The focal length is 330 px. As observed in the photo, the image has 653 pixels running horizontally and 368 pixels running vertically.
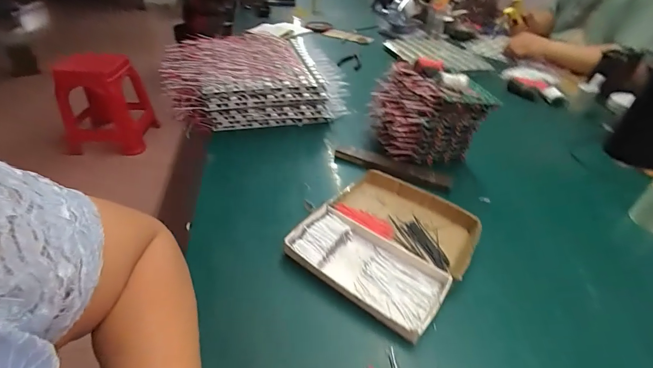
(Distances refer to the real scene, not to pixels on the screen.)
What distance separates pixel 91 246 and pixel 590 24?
1375 mm

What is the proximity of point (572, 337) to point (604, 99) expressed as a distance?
0.64 m

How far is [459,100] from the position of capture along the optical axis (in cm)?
49.8

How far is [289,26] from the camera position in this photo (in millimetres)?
1256

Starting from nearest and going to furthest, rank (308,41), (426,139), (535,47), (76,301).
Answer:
1. (76,301)
2. (426,139)
3. (535,47)
4. (308,41)

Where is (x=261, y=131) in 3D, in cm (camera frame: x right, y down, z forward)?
(-13.0, -10.5, 66.4)

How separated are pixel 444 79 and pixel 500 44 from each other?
81.4cm

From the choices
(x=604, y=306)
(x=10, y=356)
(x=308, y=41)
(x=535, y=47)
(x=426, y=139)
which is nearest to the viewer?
(x=10, y=356)

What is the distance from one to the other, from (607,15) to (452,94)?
856mm

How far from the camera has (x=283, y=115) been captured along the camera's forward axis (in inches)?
26.42

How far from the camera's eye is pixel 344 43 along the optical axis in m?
1.21

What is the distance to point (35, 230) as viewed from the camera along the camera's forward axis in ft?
0.58

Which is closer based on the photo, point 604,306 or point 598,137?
point 604,306

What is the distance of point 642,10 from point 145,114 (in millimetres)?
2180

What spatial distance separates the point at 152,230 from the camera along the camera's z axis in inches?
11.69

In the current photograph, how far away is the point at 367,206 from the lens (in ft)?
1.63

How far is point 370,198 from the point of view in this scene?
51.0cm

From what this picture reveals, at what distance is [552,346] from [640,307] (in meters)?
0.14

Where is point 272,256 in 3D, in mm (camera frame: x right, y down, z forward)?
(-71, 94, 433)

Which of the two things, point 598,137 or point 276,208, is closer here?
point 276,208

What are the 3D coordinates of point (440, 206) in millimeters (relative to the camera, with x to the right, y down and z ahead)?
(164, 32, 483)

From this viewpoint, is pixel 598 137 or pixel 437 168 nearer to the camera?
pixel 437 168

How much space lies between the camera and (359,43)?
1201 mm
